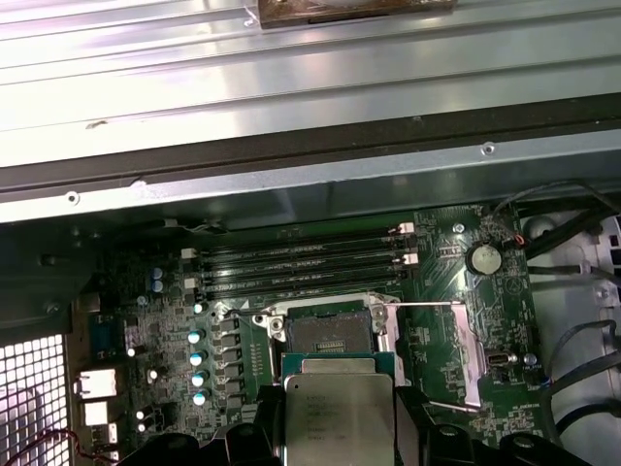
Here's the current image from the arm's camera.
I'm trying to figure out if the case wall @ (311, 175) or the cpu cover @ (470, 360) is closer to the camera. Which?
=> The closer one is the case wall.
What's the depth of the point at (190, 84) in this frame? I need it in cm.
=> The point at (190, 84) sits about 30.7 centimeters away.
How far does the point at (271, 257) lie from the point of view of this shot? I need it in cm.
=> Maybe 27.1 centimeters.
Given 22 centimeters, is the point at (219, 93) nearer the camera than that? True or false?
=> false
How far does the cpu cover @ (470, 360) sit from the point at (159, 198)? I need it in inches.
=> About 8.8 inches.
